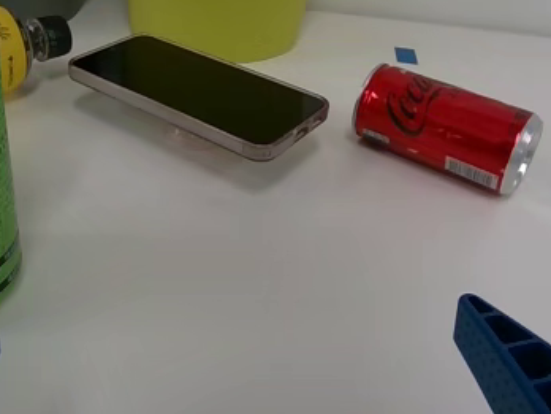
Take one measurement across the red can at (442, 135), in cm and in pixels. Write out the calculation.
Real size ≈ 5.3 cm
Opposite edges: (430, 168), (460, 88)
Size in the image = √((460 - 430)² + (168 - 88)²) = 85 px
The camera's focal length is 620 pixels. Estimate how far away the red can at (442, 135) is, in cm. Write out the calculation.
Depth = focal length · real size / size in the image = 620 · 5.3 / 85 = 38.7 cm
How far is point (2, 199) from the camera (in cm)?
25.2
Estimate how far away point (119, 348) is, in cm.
25.8
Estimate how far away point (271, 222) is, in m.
0.341
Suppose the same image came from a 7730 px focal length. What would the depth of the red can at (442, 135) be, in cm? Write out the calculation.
Depth = focal length · real size / size in the image = 7730 · 5.3 / 85 = 482.0 cm
